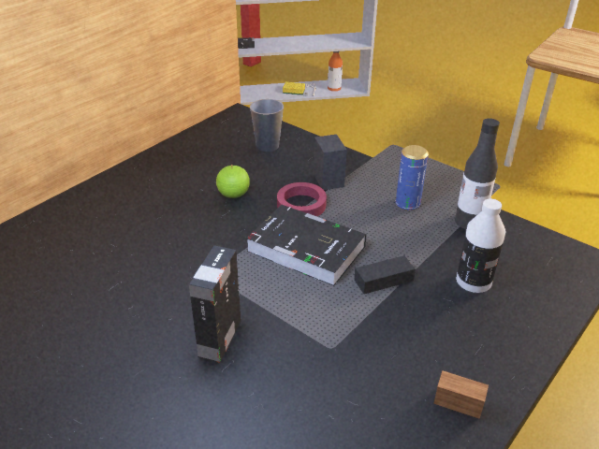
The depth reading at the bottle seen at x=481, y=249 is 3.6 ft.
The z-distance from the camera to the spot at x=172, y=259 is 4.0 ft.
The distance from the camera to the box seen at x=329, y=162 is 4.5 ft.
